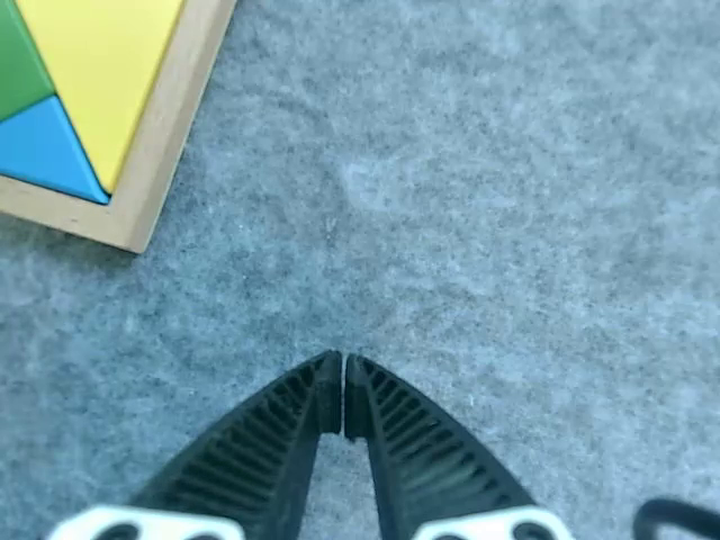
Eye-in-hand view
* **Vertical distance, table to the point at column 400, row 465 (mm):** 45
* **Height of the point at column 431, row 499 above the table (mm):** 52
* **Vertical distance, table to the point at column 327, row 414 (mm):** 22
